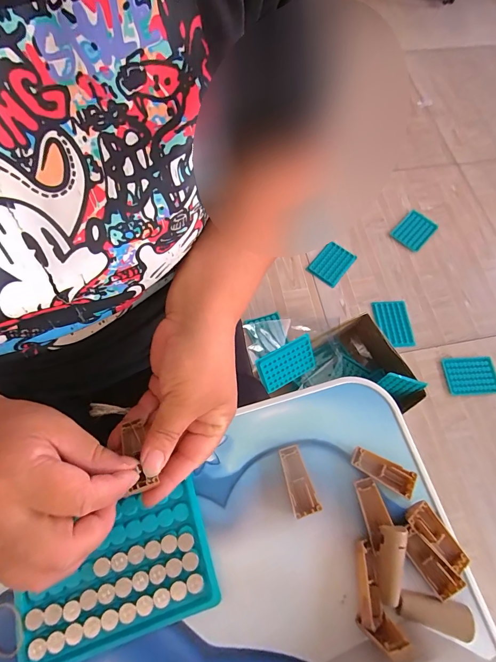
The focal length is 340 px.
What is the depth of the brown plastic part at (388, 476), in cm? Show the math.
Edge pixels: (351, 456), (415, 487)
Actual size ≈ 5.6 cm
Apparent size = √((415 - 351)² + (487 - 456)²) = 71 px
Distance from the camera = focal length × actual size / apparent size = 340 × 5.6 / 71 = 26.8 cm
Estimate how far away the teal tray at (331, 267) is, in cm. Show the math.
Edge pixels: (343, 247), (318, 279)
Actual size ≈ 11.3 cm
Apparent size = √((343 - 318)² + (279 - 247)²) = 41 px
Distance from the camera = focal length × actual size / apparent size = 340 × 11.3 / 41 = 93.7 cm
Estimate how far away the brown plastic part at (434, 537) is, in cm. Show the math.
Edge pixels: (410, 506), (462, 572)
Actual size ≈ 6.3 cm
Apparent size = √((462 - 410)² + (572 - 506)²) = 84 px
Distance from the camera = focal length × actual size / apparent size = 340 × 6.3 / 84 = 25.5 cm
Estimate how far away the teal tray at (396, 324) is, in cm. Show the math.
Edge pixels: (387, 301), (399, 348)
Actual size ≈ 13.0 cm
Apparent size = √((399 - 387)² + (348 - 301)²) = 49 px
Distance from the camera = focal length × actual size / apparent size = 340 × 13.0 / 49 = 90.2 cm
